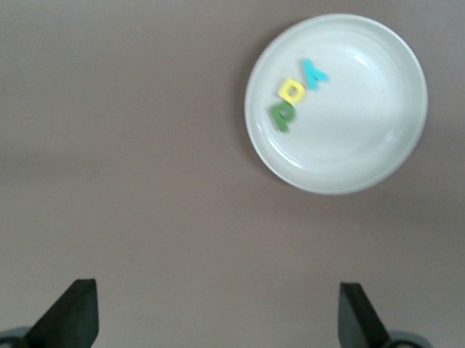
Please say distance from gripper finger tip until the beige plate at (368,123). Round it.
About 35cm
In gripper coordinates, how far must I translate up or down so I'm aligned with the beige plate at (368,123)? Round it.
Up: 4cm
